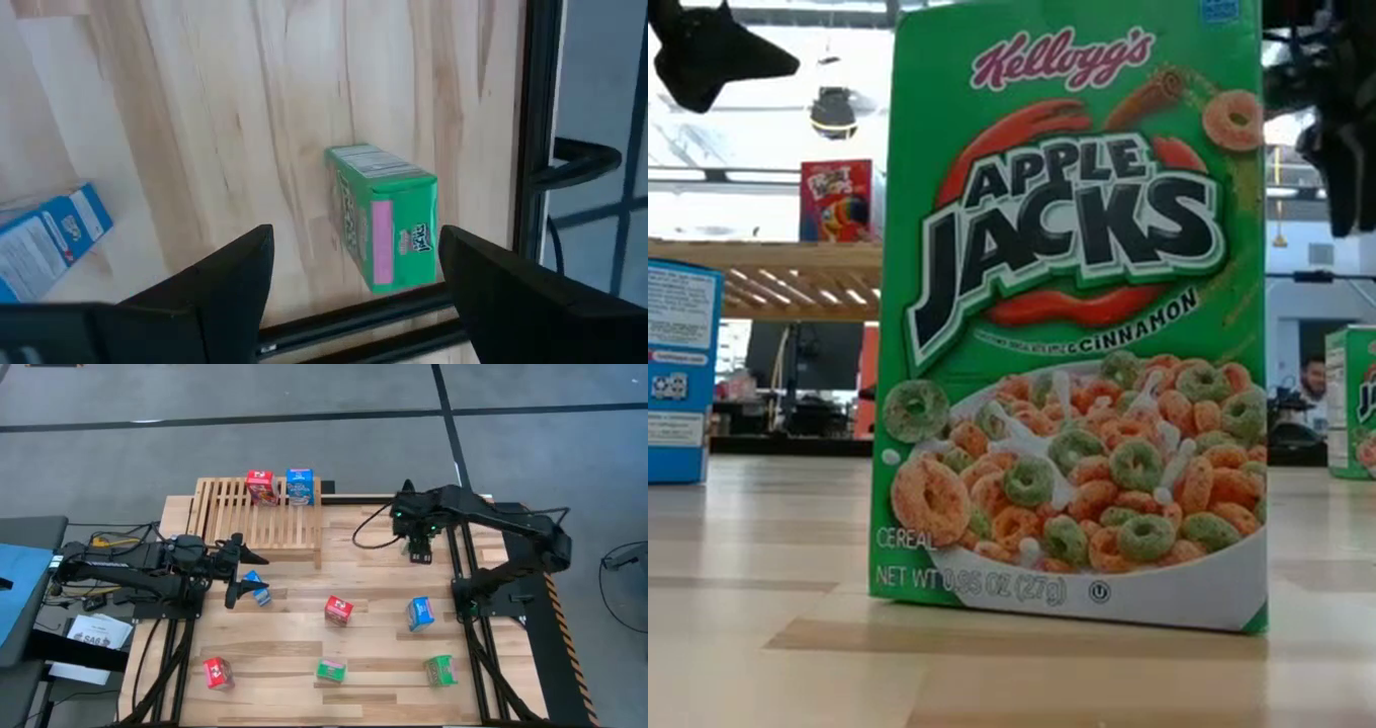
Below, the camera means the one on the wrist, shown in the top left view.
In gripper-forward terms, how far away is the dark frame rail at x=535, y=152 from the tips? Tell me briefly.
Around 226 millimeters to go.
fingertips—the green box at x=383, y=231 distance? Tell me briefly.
It measures 80 millimeters.
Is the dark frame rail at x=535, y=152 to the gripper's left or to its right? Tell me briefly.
That's right.
